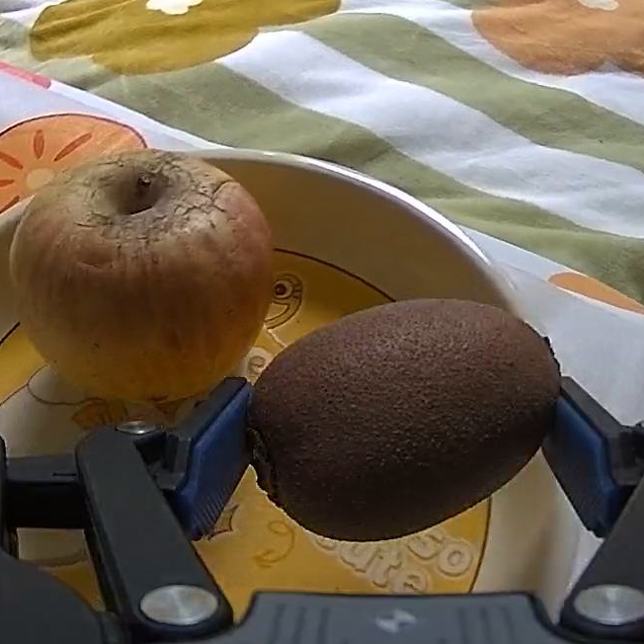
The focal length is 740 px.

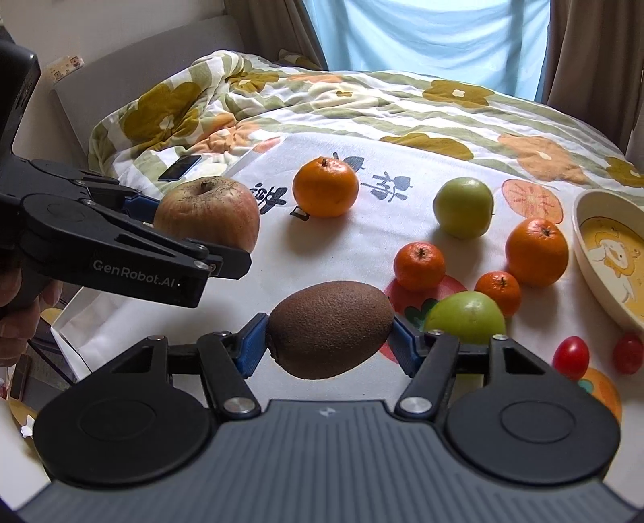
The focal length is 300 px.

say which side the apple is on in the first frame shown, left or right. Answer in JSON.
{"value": "left"}
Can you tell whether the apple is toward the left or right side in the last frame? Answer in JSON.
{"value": "left"}
